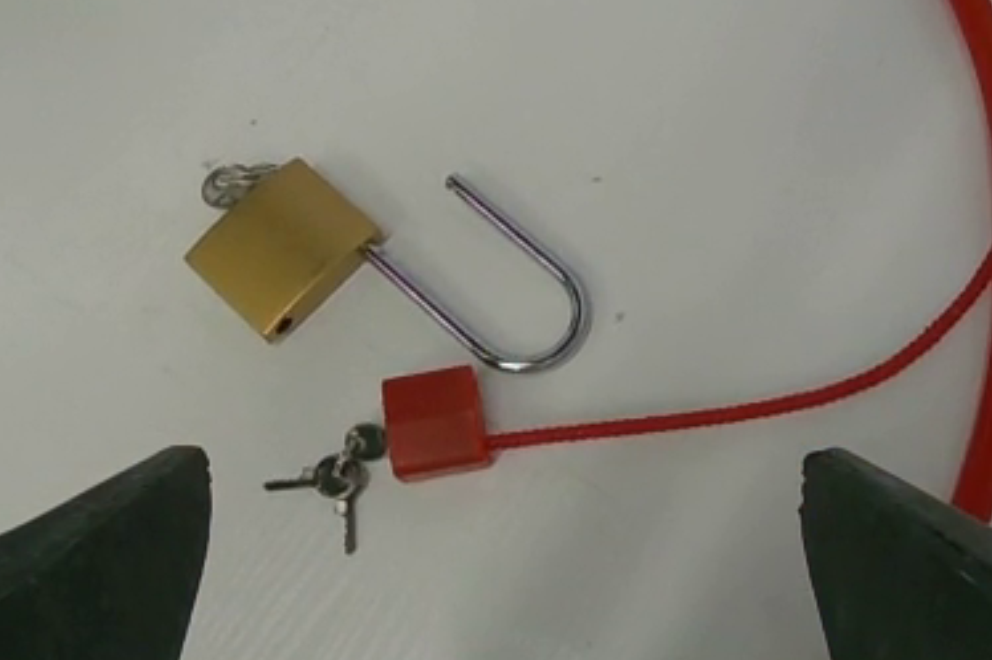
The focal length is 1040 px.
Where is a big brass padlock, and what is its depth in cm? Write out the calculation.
Pixel: (290, 242)
Edges: (228, 304), (338, 194)
Size in pixels = sqrt((338 - 228)^2 + (304 - 194)^2) = 156 px
Real size: about 5.6 cm
Depth = focal length * real size / size in pixels = 1040 * 5.6 / 156 = 37.3 cm
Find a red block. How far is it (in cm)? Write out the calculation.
Pixel: (436, 420)
Edges: (426, 375), (444, 471)
Size in pixels = sqrt((444 - 426)^2 + (471 - 375)^2) = 98 px
Real size: about 3.2 cm
Depth = focal length * real size / size in pixels = 1040 * 3.2 / 98 = 34.0 cm
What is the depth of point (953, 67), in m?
0.38
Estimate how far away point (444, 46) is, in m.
0.41
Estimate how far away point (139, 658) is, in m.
0.12
